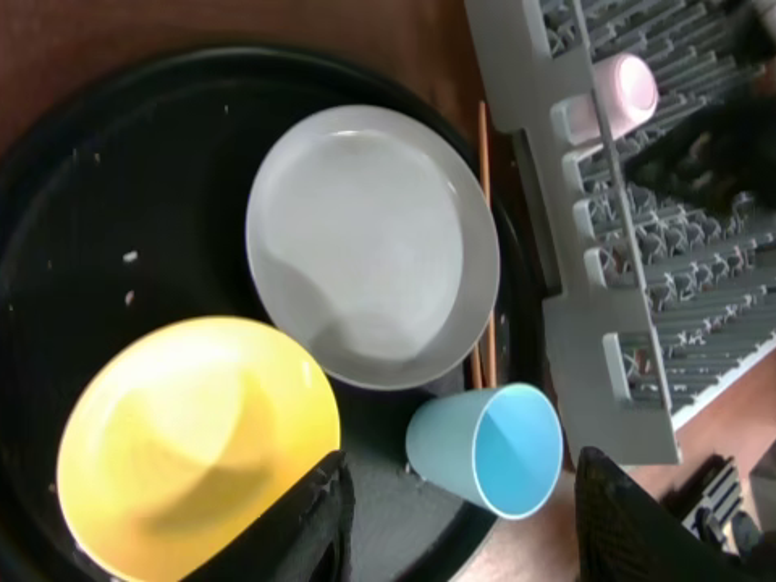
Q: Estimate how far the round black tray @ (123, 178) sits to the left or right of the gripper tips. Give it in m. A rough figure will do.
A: 0.18 m left.
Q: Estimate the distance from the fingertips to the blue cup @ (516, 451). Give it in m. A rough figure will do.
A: 0.26 m.
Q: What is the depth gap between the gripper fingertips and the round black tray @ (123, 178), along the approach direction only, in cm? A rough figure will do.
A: 20 cm.
